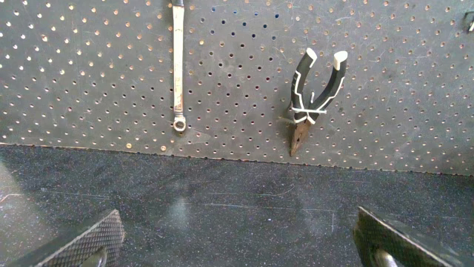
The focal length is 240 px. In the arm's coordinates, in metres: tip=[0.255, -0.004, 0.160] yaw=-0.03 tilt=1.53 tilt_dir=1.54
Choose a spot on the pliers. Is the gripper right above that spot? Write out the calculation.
Pliers: pixel (298, 96)
Where the gripper would land: below the picture
Error right in the picture ≈ 0.069 m
Error up in the picture ≈ 0.214 m
Picture right, in the arm's axes = (cos(yaw), sin(yaw)) = (cos(-0.03), sin(-0.03)) = (1.000, -0.030)
Picture up, in the arm's axes = (-sin(yaw), cos(yaw)) = (0.030, 1.000)
Move = error right · picture right + error up · picture up = 0.069 · (1.000, -0.030) + 0.214 · (0.030, 1.000) = (0.075, 0.212) m
New position = tip + move = (0.255, -0.004) + (0.075, 0.212) = (0.330, 0.208) m
Length of the move = √(0.075² + 0.212²) = 0.225 m
Lined up (within 0.02 m)? 0.225 ≥ 0.02, so no
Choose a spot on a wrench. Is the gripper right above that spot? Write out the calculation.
Wrench: pixel (178, 63)
Where the gripper would land: below the picture
Error right in the picture ≈ -0.085 m
Error up in the picture ≈ 0.240 m
Picture right, in the arm's axes = (cos(yaw), sin(yaw)) = (cos(-0.03), sin(-0.03)) = (1.000, -0.030)
Picture up, in the arm's axes = (-sin(yaw), cos(yaw)) = (0.030, 1.000)
Move = error right · picture right + error up · picture up = -0.085 · (1.000, -0.030) + 0.240 · (0.030, 1.000) = (-0.078, 0.243) m
New position = tip + move = (0.255, -0.004) + (-0.078, 0.243) = (0.177, 0.239) m
Length of the move = √((-0.078)² + 0.243²) = 0.255 m
Lined up (within 0.02 m)? 0.255 ≥ 0.02, so no
